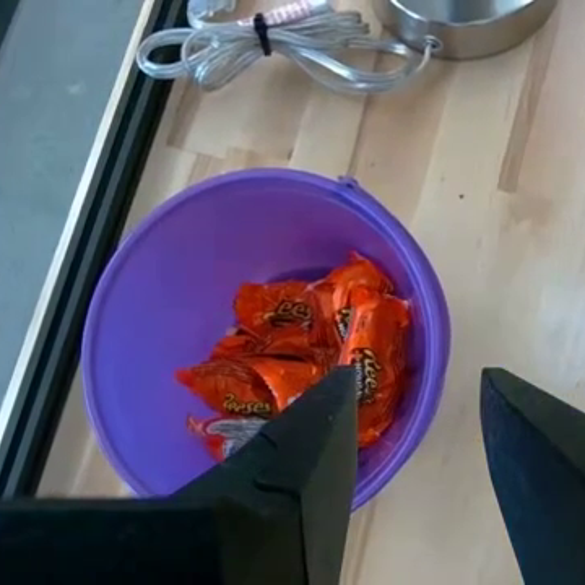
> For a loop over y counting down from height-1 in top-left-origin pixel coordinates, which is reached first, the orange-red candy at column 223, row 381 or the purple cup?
the orange-red candy
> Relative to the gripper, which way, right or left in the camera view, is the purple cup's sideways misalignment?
left
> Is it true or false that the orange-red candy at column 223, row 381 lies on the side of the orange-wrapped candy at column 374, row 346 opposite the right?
true
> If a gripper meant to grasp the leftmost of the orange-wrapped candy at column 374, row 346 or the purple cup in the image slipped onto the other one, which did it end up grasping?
the orange-wrapped candy
